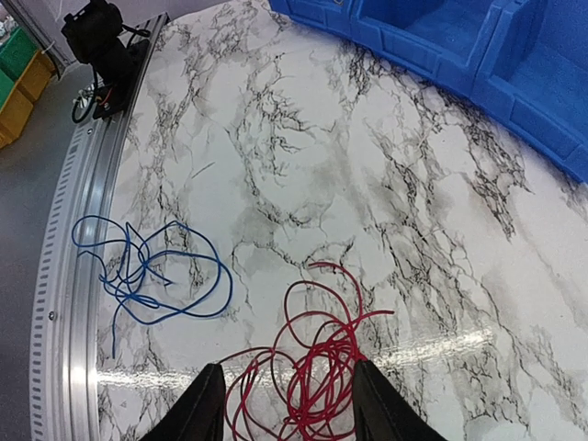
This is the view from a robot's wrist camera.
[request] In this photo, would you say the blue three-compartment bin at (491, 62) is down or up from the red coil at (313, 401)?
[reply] Up
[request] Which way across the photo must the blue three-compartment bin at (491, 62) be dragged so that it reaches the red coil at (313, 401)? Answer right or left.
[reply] Left
